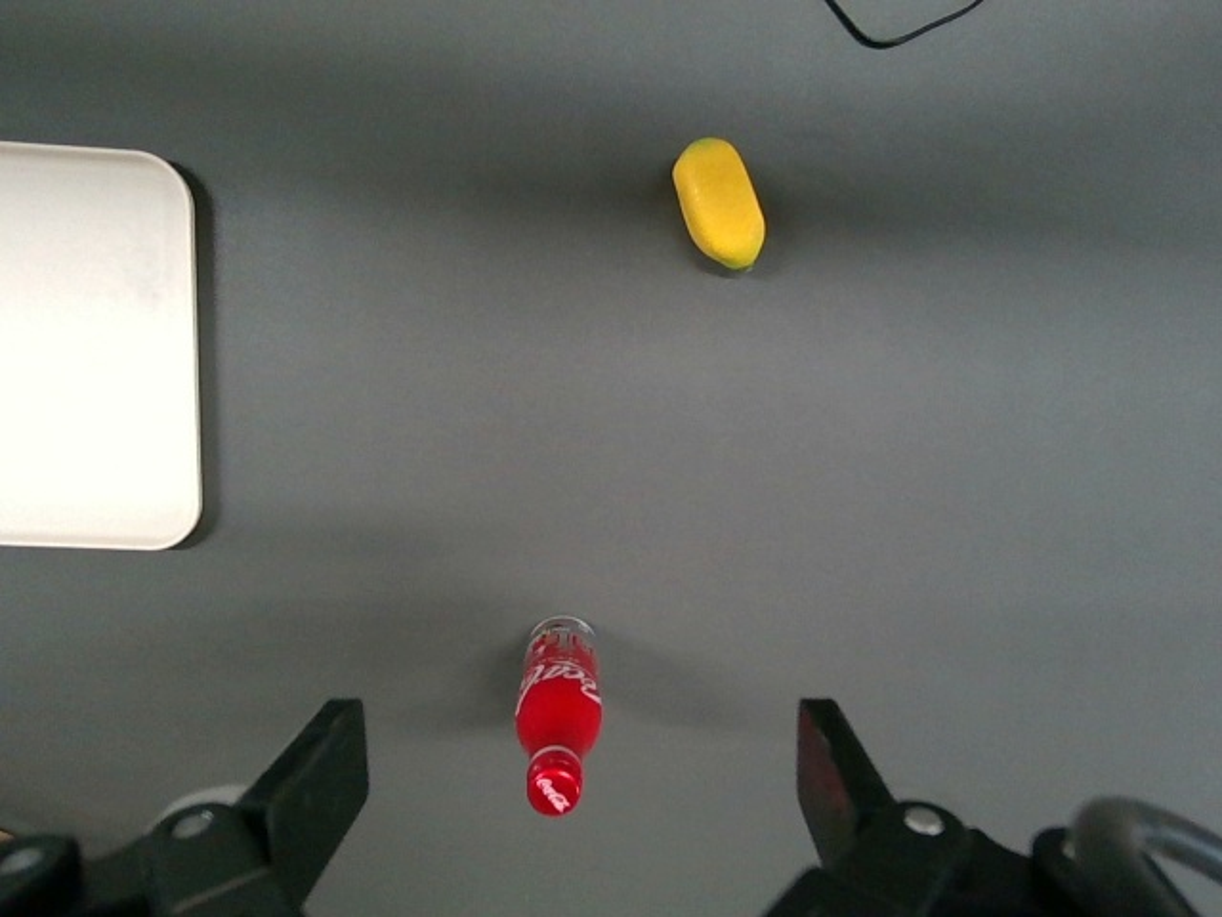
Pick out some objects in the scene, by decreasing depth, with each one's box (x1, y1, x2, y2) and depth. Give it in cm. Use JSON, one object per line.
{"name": "white tray", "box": [0, 143, 200, 550], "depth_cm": 49.3}
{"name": "yellow mango", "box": [672, 138, 766, 271], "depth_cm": 44.2}
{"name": "red soda bottle", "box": [516, 617, 601, 818], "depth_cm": 41.1}

